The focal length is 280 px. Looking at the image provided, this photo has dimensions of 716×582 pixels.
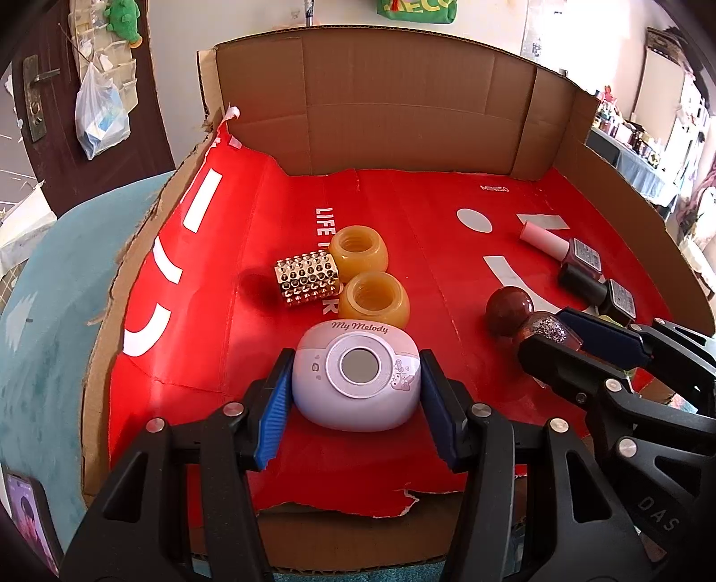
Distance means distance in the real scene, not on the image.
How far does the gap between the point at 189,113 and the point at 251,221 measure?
49.68 inches

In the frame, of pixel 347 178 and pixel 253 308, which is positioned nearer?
pixel 253 308

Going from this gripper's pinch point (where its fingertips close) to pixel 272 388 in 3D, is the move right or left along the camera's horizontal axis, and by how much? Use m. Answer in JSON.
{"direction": "left", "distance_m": 0.028}

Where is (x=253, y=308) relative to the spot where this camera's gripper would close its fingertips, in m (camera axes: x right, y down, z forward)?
(-0.051, -0.024, 0.002)

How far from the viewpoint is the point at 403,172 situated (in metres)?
0.244

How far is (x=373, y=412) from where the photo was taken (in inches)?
3.63

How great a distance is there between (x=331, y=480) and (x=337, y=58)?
260 millimetres

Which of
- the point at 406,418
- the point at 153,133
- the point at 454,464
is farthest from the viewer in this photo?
the point at 153,133

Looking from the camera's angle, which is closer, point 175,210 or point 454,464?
point 454,464

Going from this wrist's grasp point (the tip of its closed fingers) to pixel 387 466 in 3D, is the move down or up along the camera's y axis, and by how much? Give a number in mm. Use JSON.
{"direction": "down", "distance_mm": 39}

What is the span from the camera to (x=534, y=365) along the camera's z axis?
0.319 feet

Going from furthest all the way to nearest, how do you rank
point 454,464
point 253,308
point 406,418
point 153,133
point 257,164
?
point 153,133
point 257,164
point 253,308
point 406,418
point 454,464

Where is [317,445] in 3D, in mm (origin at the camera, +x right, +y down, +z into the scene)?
(-16, 67, 102)

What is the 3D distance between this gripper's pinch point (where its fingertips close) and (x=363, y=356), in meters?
0.031

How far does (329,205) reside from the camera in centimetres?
20.8

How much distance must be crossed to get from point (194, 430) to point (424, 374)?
3.31 inches

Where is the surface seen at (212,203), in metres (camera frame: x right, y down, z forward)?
(-0.091, -0.052, 0.152)

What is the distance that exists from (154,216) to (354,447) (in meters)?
0.134

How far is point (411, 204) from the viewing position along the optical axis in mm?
211

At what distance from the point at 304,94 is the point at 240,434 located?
0.742 feet

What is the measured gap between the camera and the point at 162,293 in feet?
0.338

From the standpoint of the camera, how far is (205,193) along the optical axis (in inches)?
5.91

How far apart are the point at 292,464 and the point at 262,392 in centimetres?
4.0

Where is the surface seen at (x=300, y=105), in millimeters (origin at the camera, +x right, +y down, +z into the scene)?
(-44, -146, 186)

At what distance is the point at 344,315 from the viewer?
130 mm

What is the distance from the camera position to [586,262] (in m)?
0.154

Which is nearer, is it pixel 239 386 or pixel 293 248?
pixel 239 386
